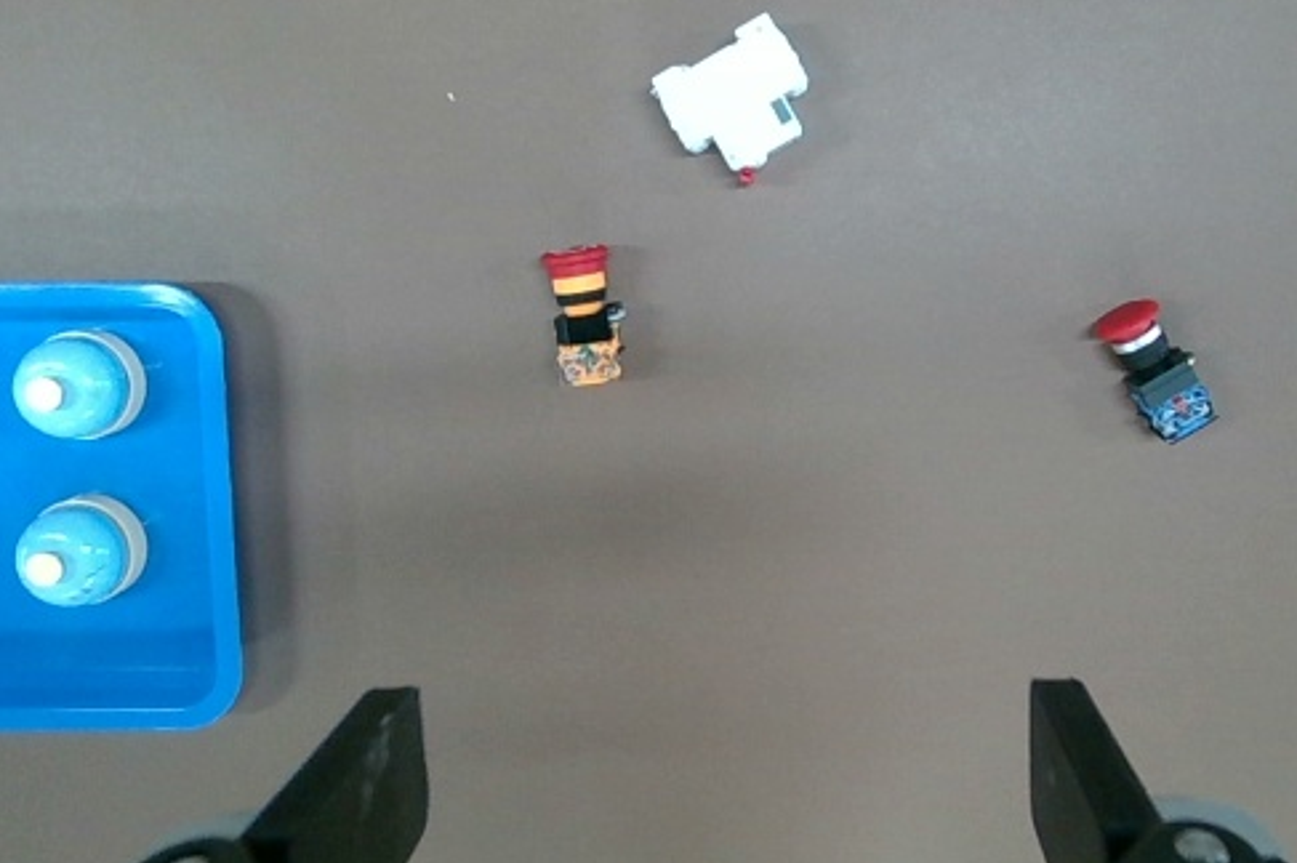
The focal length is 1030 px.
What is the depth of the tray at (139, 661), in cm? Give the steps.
Real span ≈ 26.3 cm
Edge pixels: (89, 283), (89, 728)
Span in the image = 728 - 283 = 445 px
Distance from the camera = focal length × real span / span in the image = 1030 × 26.3 / 445 = 60.9 cm
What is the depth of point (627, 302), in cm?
60.3
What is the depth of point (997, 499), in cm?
61.4
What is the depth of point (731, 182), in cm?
59.6
